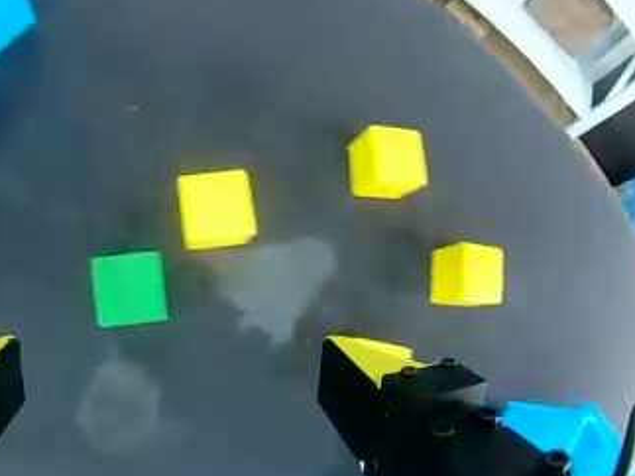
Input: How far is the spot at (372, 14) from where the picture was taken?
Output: I'd estimate 25.8 centimetres.
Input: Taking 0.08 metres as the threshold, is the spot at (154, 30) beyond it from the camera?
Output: Yes.
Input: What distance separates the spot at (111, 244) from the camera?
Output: About 18.2 centimetres.
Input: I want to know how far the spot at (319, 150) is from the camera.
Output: Close to 22.4 centimetres.
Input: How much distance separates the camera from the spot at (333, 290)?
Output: About 21.2 centimetres from the camera.
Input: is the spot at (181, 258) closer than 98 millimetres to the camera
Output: No.
